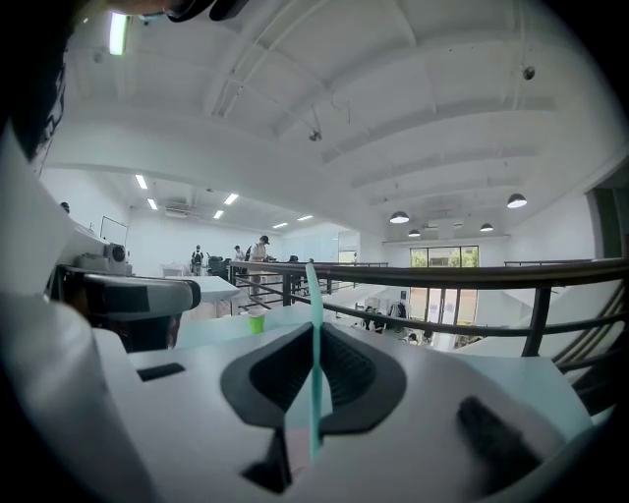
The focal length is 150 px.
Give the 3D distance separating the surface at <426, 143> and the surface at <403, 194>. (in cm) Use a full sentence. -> The distance of the surface at <426, 143> from the surface at <403, 194> is about 233.0 cm.
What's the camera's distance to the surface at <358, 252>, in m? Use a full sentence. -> The distance from the camera to the surface at <358, 252> is 5.558 m.
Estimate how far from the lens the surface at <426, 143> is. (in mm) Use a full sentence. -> The distance from the camera to the surface at <426, 143> is 2592 mm.
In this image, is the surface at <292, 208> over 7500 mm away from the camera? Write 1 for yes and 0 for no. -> 0
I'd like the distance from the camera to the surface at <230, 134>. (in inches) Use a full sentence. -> From the viewpoint of this photo, the surface at <230, 134> is 80.1 in away.
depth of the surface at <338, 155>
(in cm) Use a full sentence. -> From the viewpoint of this photo, the surface at <338, 155> is 334.9 cm away.
